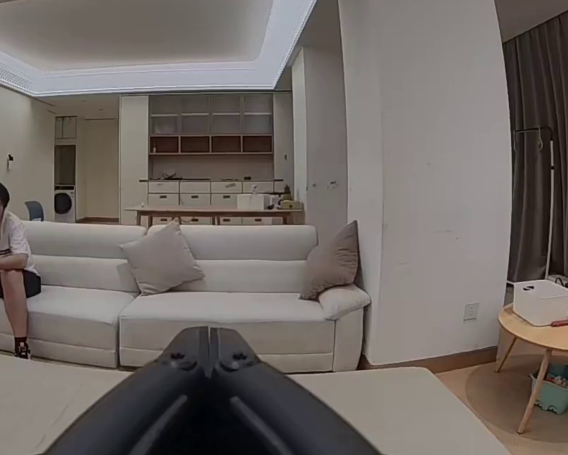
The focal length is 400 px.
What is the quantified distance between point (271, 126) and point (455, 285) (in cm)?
380.7

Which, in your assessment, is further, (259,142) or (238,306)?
(259,142)

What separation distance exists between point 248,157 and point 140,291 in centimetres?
329.4

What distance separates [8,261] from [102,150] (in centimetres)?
400.5

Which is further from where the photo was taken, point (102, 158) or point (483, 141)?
point (102, 158)

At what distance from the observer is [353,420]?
981 millimetres

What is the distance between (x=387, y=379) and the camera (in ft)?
3.965

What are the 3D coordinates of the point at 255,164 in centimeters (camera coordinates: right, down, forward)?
(-37.9, -85.5, 538.5)

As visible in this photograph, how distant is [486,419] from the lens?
5.399 feet

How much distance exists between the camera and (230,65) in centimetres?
499.3

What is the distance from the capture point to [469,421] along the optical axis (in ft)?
3.019

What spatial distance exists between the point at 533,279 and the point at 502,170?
196.9 cm

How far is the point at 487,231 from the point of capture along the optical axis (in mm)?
2051

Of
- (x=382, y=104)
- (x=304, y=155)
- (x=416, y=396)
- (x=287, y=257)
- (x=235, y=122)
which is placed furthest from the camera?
(x=235, y=122)

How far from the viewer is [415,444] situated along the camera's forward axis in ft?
2.822

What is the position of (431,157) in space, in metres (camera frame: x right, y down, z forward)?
(0.762, -0.332, 1.956)

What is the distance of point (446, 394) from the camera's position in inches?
42.35

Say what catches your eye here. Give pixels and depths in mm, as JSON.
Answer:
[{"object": "white box", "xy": [540, 299], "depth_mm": 1626}]
